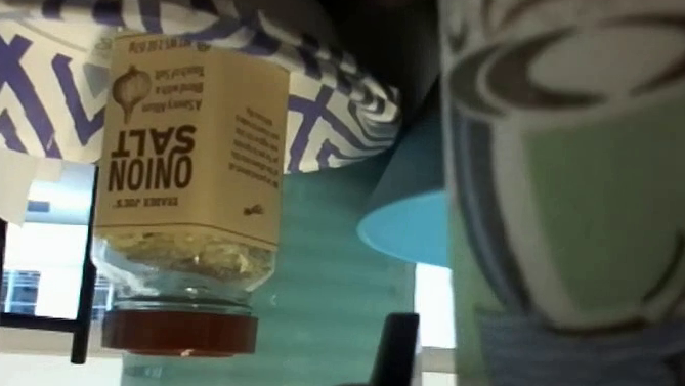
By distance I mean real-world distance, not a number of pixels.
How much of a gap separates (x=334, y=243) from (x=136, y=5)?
148mm

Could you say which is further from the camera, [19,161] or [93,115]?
[19,161]

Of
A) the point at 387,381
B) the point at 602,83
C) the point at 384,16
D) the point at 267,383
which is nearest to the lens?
the point at 602,83

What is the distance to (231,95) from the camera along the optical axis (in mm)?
231

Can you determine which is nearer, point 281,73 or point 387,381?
point 387,381

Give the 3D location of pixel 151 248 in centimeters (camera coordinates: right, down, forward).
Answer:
(-5.4, 1.6, 22.8)

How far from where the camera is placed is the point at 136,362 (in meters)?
0.304

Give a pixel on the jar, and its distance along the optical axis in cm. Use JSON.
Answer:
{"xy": [195, 178], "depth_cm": 22.1}

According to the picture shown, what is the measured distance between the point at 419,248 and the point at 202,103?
106mm

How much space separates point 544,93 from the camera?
3.39 inches

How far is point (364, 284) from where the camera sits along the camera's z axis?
304 mm

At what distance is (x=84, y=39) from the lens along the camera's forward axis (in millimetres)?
274

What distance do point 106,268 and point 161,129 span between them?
1.82 inches

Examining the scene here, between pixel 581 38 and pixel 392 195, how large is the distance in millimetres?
133

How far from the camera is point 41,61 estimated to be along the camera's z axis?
0.899ft

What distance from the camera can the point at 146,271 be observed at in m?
0.230

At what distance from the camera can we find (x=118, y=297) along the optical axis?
9.11 inches

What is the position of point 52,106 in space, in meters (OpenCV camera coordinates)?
(-0.098, -0.029, 0.284)
